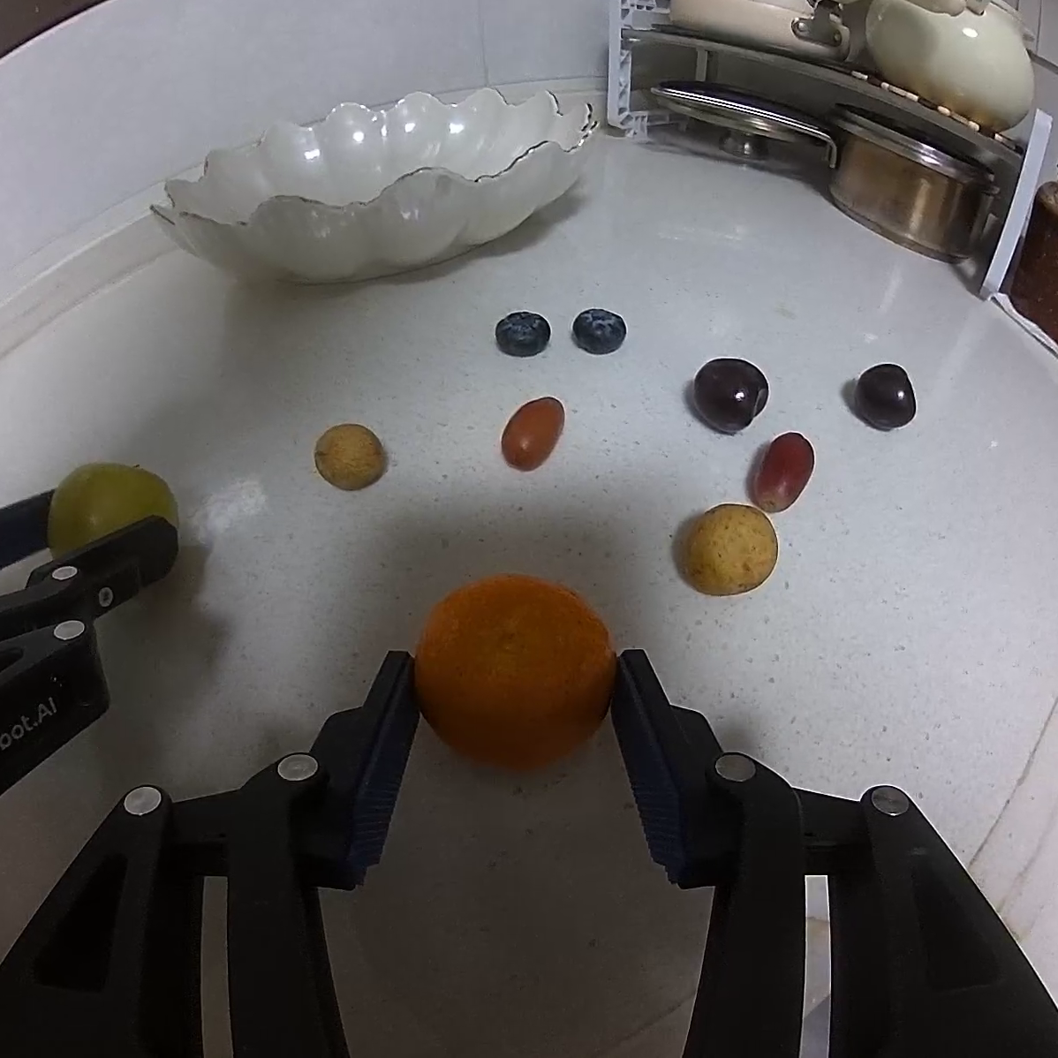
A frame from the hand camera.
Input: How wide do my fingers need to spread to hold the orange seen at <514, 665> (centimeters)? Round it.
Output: Maybe 4 cm.
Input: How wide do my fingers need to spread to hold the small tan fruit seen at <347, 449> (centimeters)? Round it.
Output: Maybe 2 cm.
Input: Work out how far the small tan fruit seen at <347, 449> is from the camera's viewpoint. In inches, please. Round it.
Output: Approximately 7 in.
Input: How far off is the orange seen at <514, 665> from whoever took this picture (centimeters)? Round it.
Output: The orange seen at <514, 665> sits about 10 cm away.
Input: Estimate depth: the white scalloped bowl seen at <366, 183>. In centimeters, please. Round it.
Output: 36 cm, roughly.
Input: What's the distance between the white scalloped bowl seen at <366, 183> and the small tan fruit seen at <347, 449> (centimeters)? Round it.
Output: About 31 cm.
